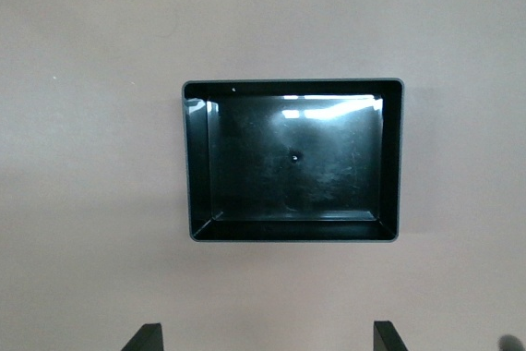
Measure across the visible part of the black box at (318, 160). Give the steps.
True span ≈ 33.4 cm
Endpoints: (186, 160), (399, 160)
Span in pixels = 399 − 186 = 213 px
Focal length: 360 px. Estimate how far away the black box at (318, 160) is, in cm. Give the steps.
Depth = focal length × true span / span in pixels = 360 × 33.4 / 213 = 56.5 cm
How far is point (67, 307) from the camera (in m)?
0.694
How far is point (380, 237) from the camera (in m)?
0.565
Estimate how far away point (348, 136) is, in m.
0.612
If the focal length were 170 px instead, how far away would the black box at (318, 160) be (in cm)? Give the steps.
Depth = focal length × true span / span in pixels = 170 × 33.4 / 213 = 26.7 cm
